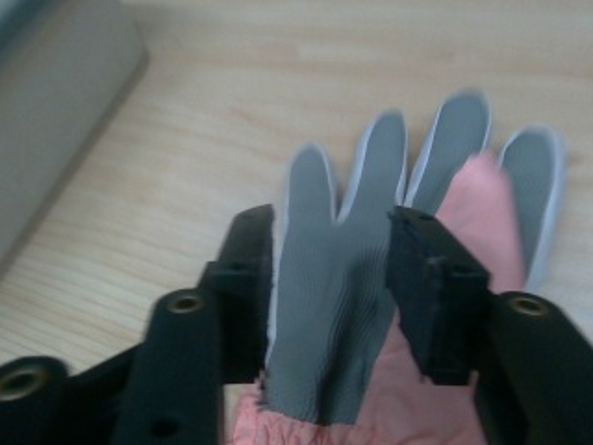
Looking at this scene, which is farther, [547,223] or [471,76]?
[471,76]

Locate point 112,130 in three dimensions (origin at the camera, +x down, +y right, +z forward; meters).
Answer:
(-0.061, -0.123, 0.267)

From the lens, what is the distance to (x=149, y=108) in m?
0.271

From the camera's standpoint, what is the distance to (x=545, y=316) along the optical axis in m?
0.065

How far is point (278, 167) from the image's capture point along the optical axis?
0.223 m

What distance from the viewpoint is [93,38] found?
0.245 metres

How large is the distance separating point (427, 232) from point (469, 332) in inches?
0.88

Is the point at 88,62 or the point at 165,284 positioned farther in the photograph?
the point at 88,62

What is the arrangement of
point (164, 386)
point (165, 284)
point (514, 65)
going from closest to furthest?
point (164, 386), point (165, 284), point (514, 65)

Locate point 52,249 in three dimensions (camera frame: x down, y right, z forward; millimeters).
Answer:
(15, -140, 228)

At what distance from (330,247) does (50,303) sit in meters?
0.153

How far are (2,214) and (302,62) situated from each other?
0.650 ft

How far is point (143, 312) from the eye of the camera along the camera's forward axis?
19.7 centimetres

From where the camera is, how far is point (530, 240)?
15.3 centimetres

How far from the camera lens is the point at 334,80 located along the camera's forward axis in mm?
248

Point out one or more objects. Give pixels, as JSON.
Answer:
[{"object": "grey palm", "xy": [330, 279]}]

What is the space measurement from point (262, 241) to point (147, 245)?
0.495 ft

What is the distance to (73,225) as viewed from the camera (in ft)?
0.767
